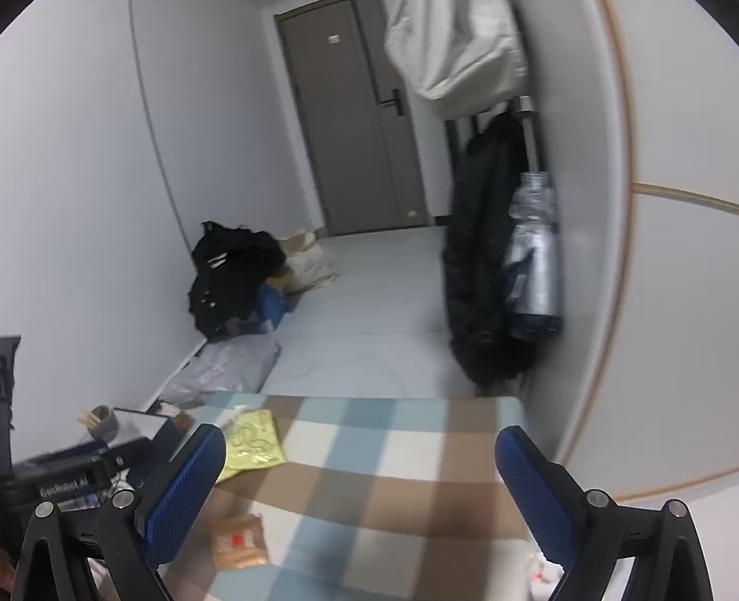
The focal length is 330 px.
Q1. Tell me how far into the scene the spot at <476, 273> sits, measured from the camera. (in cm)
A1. I'd say 47.3 centimetres.

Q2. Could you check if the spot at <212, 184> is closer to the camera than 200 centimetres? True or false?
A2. True

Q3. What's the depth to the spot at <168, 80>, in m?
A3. 1.077 metres from the camera.

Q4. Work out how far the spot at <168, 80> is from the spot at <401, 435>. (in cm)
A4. approx 171.7 centimetres

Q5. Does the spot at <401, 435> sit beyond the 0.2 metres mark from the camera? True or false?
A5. True

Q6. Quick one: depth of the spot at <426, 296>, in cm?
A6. Looks like 148.9 centimetres.

